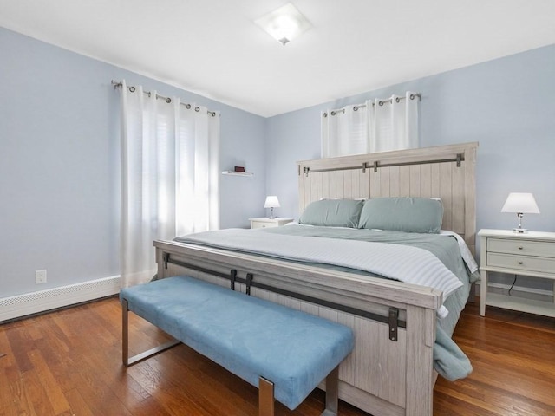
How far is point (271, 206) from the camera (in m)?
4.10
